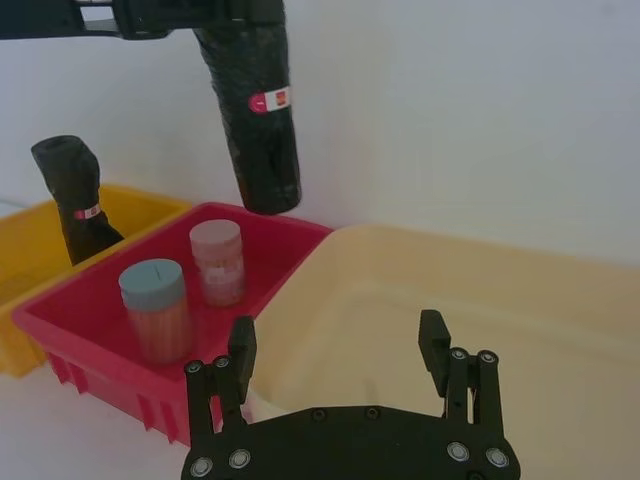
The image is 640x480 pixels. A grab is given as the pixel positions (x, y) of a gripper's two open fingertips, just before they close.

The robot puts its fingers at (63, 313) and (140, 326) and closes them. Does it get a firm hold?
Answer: No

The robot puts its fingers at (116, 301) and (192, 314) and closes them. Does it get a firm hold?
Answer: Yes

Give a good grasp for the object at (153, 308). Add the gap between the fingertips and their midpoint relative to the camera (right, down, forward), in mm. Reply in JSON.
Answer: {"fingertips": [[113, 316], [199, 292]], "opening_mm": 71, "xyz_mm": [-139, 55, 336]}

